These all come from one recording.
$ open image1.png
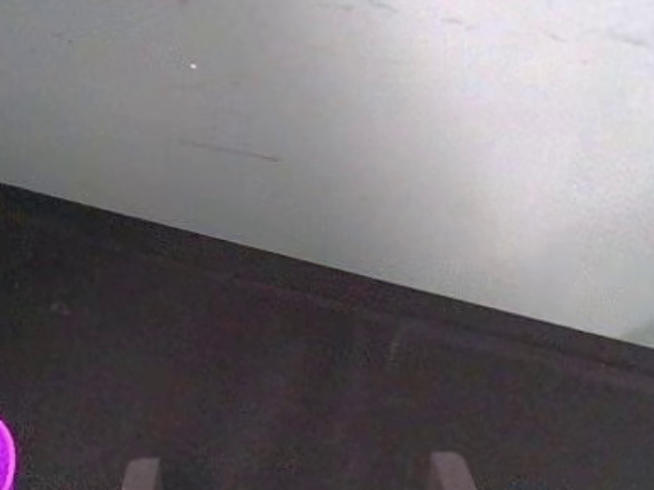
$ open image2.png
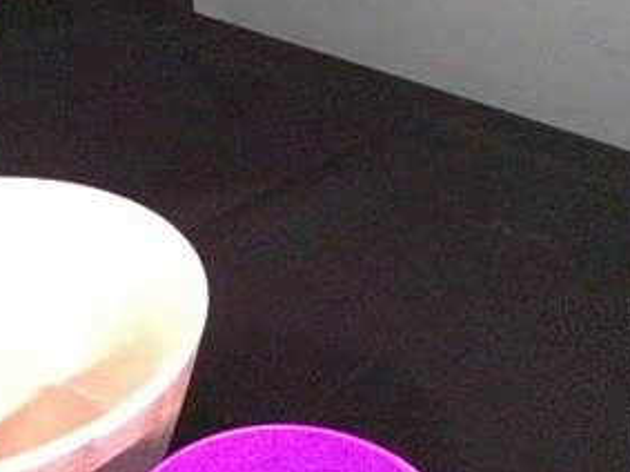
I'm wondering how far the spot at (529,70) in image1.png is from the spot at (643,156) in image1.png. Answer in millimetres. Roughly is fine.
134mm.
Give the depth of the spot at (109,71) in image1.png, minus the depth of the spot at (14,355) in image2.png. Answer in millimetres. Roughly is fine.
457mm.
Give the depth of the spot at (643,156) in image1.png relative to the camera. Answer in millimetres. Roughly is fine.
660mm.
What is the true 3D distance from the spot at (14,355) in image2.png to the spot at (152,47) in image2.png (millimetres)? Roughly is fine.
345mm.
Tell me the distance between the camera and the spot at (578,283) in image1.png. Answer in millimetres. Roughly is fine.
733mm.
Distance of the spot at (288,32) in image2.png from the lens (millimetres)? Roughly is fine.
990mm.
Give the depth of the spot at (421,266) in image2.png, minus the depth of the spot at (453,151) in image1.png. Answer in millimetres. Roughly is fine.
-309mm.
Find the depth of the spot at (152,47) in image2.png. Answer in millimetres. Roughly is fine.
584mm.
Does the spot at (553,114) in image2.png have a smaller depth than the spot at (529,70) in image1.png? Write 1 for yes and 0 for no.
0
